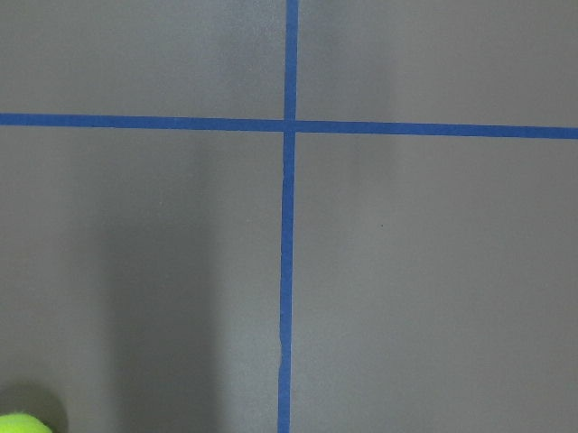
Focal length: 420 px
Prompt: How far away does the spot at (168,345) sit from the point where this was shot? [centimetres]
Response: 35.8 cm.

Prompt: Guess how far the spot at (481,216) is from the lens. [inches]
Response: 14.5 in.

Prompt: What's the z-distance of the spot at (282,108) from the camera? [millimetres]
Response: 362 mm.

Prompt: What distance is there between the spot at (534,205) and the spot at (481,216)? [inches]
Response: 1.9 in.

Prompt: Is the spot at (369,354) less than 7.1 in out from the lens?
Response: Nope.

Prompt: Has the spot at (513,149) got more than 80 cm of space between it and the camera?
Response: Nope.

